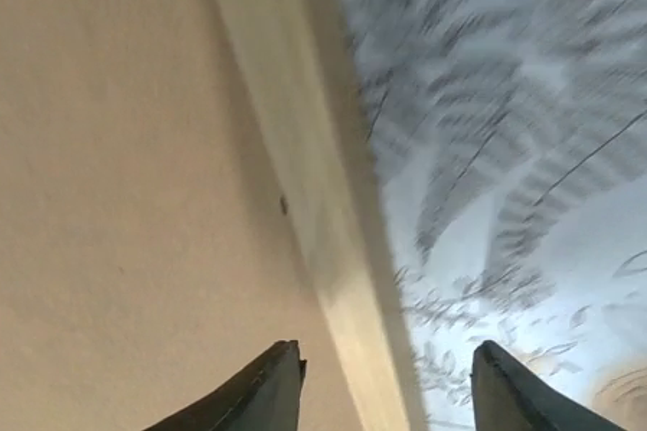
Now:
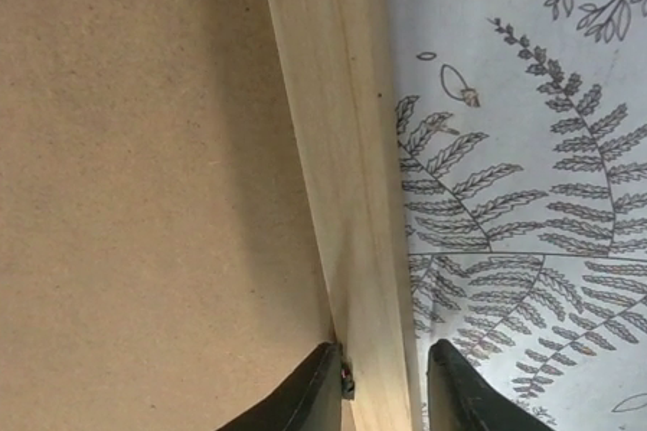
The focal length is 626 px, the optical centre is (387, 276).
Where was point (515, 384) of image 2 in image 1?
[504, 238]
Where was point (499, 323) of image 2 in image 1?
[476, 158]
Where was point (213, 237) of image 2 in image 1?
[154, 54]
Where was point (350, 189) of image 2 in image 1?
out of view
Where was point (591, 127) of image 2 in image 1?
out of view
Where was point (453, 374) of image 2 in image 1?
on the gripper
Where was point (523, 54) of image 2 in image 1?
out of view
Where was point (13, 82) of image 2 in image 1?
out of view
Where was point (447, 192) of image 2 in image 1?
out of view
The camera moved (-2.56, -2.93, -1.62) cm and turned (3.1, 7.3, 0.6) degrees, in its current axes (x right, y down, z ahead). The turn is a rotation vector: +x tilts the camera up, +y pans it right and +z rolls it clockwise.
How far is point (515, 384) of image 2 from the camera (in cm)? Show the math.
In image 1: (504, 238)
Lens distortion: small
Without the rotation = (504, 238) rotated by (-3.1, -7.3, -0.6) degrees = (423, 271)
Shift in y = 271 − 384 = -113 px
Pixels from centre = 271 − 276 = -5 px
Depth = (focal length × move down − pixels from centre × move ahead) / shift = (626 × (-2.93) − (-5) × (-1.62)) / (-113) = (-1834.18 − 8.1) / (-113) = -1842.28 / (-113) = 16.3 cm
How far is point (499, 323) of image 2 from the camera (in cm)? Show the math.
In image 1: (476, 158)
Lens distortion: small
Without the rotation = (476, 158) rotated by (-3.1, -7.3, -0.6) degrees = (394, 193)
Shift in y = 193 − 323 = -130 px
Pixels from centre = 193 − 276 = -83 px
Depth = (focal length × move down − pixels from centre × move ahead) / shift = (626 × (-2.93) − (-83) × (-1.62)) / (-130) = (-1834.18 − 134.46) / (-130) = -1968.64 / (-130) = 15.1 cm
